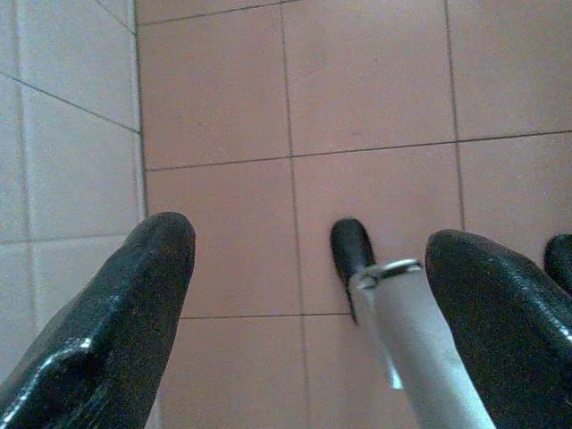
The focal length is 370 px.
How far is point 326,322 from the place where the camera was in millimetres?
686

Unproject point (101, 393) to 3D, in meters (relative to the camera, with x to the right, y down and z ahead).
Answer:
(-0.029, 0.028, 0.056)

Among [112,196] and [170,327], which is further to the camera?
[112,196]

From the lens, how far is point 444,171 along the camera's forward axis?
25.41 inches

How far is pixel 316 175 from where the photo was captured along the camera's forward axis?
0.683m

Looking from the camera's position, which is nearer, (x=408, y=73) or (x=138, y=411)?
(x=138, y=411)

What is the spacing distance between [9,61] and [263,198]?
1.382 ft

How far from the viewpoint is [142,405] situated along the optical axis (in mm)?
69

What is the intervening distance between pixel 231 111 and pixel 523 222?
564 millimetres

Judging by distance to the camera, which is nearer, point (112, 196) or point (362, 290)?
point (362, 290)

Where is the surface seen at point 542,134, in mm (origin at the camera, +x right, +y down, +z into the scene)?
(432, -135, 619)

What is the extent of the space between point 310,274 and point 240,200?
19.6 cm

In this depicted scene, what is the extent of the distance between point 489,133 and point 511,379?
663 mm

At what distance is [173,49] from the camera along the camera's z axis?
28.60 inches

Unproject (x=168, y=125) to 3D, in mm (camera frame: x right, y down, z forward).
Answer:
(-245, -177, 733)

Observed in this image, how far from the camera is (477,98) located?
2.087 ft

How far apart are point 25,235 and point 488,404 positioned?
0.515 metres

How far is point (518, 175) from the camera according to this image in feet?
2.053

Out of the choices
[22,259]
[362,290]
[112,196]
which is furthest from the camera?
[112,196]

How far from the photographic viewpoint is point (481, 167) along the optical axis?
0.635m

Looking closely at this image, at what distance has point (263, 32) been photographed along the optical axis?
2.290 ft

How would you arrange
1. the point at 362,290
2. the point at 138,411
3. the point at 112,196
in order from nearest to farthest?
the point at 138,411 → the point at 362,290 → the point at 112,196

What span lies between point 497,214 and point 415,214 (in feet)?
0.450
